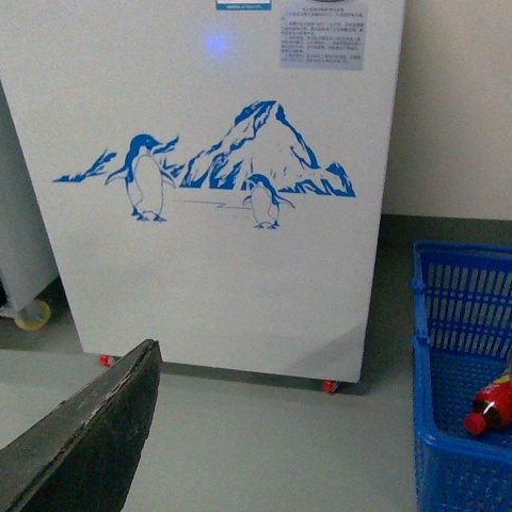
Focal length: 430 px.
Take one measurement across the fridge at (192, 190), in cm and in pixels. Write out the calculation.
Physical size ≈ 52.6 cm
Edges: (35, 190), (382, 190)
Apparent size = 382 − 35 = 347 px
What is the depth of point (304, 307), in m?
0.693
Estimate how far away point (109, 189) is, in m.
0.632
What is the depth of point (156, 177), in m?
0.611
